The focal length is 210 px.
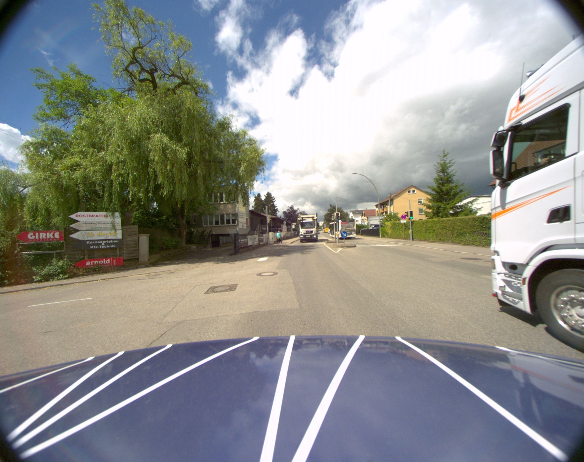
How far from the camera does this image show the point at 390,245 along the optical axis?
19691mm

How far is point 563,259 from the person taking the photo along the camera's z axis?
249cm

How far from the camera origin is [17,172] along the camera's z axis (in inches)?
370

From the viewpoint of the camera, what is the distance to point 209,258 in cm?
1392

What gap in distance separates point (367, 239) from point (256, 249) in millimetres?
18548

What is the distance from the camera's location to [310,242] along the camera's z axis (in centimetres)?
2810

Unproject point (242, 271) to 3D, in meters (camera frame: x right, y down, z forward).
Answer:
(-2.25, 1.68, 9.06)

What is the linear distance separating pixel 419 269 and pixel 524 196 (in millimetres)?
6047

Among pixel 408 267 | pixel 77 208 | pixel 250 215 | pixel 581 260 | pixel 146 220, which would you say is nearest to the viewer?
pixel 581 260

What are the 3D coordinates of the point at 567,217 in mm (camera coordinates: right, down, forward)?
(3244, -192, 2426)

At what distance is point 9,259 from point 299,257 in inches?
519

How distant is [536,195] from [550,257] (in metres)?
0.83

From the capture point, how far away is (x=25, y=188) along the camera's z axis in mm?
9569

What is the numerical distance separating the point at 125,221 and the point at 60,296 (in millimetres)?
6042

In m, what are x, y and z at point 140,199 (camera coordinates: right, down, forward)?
(-8.02, -1.77, 10.75)

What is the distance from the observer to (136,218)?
1774 centimetres

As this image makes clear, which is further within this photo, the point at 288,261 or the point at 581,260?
the point at 288,261

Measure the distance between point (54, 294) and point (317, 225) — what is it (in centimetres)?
2622

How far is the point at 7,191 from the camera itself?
8.95m

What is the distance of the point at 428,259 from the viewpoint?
1098 cm

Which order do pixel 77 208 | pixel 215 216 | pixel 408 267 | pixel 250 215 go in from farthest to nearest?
pixel 250 215
pixel 215 216
pixel 77 208
pixel 408 267

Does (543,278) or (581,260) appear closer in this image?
(581,260)
